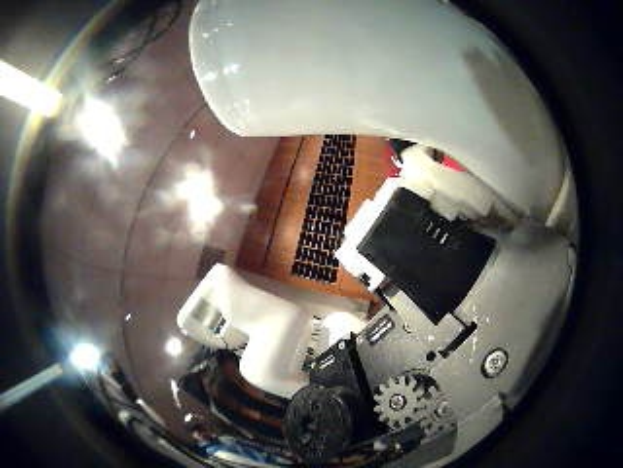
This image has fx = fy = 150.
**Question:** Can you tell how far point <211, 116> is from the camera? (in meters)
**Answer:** Close to 1.577 m.

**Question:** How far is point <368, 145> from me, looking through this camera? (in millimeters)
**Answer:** Roughly 3207 mm from the viewpoint.

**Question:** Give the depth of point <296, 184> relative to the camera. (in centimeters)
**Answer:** 342.4 cm or so.

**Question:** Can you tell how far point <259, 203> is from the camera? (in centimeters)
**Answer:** Looks like 338.7 cm.

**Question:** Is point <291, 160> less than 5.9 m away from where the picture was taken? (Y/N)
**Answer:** Y.

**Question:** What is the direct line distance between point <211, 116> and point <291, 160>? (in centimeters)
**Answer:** About 218.9 cm.

